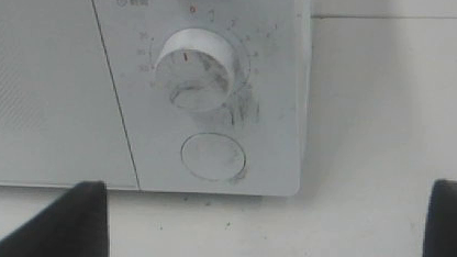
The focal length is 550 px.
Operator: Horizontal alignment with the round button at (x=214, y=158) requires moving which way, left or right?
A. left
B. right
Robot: A
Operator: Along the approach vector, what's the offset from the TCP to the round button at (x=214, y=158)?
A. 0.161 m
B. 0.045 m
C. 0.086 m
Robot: A
